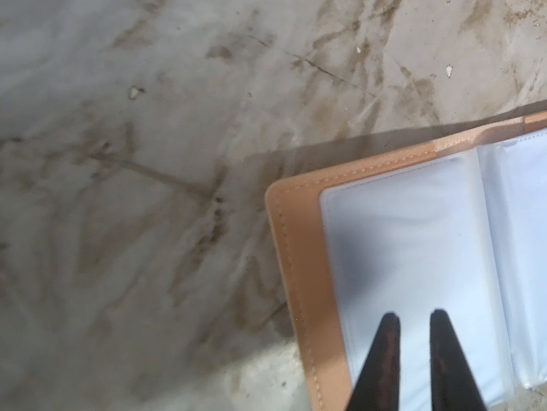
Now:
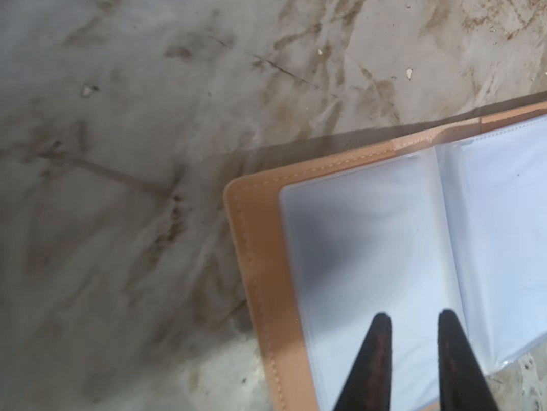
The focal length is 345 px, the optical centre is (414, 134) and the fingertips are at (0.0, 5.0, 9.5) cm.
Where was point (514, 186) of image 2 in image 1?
out of view
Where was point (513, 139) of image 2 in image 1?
out of view
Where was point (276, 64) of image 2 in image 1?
[315, 63]
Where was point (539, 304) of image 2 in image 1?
out of view
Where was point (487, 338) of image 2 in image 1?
[530, 350]
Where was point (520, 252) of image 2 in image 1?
out of view
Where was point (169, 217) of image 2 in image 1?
[211, 218]
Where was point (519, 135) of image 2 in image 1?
out of view
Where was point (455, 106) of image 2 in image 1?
[496, 104]
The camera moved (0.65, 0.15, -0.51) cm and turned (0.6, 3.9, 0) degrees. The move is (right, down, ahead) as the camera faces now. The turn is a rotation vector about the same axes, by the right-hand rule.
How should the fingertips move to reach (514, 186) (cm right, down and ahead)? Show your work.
Same point in image 1: out of view, so can't triangulate
Estimated depth ≈ 15.0 cm
Right of the camera ≈ 4.3 cm
Down from the camera ≈ 2.1 cm
From the fingertips = (right, down, depth) − fingertips = (4.3, 2.1, 15.0) − (0.0, 5.0, 9.5) = (4.3, -2.9, 5.5) cm
If I closed now, would that point be between the fingertips? no
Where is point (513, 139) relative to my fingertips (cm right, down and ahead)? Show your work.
Same point in image 1: out of view, so can't triangulate
Estimated depth ≈ 15.0 cm
Right of the camera = (x − centre x) × depth / focal length = (513 − 414) × 15.0 / 345 = 4.3 cm
Down from the camera = (y − centre y) × depth / focal length = (139 − 134) × 15.0 / 345 = 0.2 cm
From the fingertips = (right, down, depth) − fingertips = (4.3, 0.2, 15.0) − (0.0, 5.0, 9.5) = (4.3, -4.8, 5.5) cm
If I closed now, would that point be between the fingertips? no
